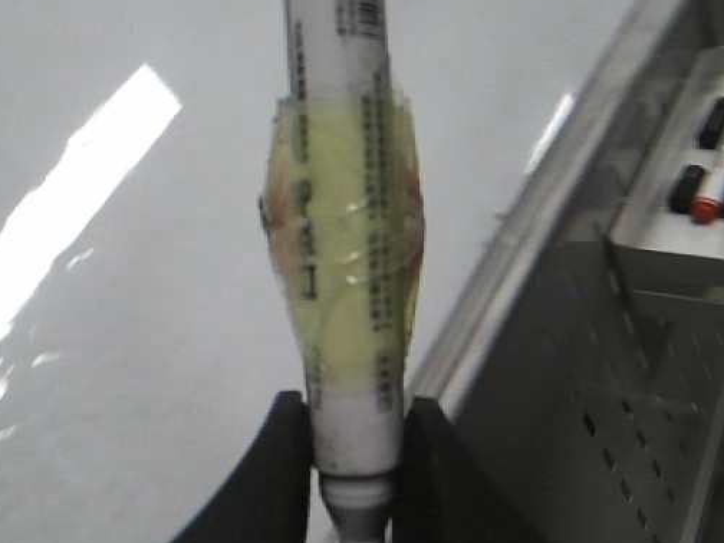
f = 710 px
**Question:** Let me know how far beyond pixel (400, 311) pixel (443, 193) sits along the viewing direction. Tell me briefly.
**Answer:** Roughly 0.16 meters.

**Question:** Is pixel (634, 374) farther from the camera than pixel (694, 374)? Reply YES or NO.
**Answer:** NO.

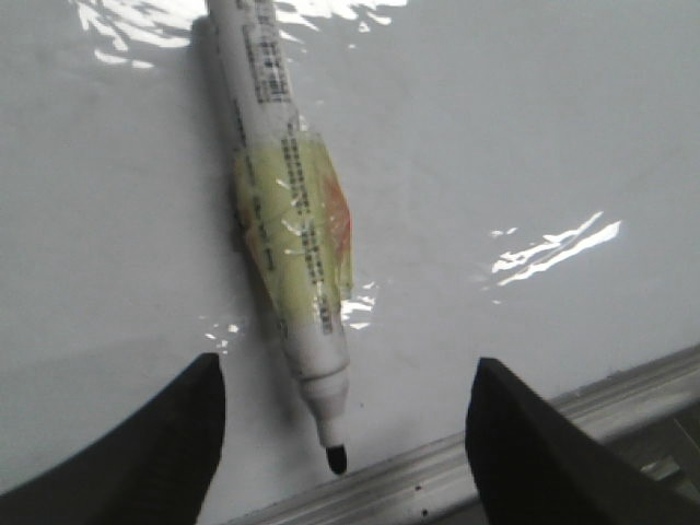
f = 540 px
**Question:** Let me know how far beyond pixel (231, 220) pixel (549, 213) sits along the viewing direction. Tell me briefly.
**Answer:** Roughly 0.04 meters.

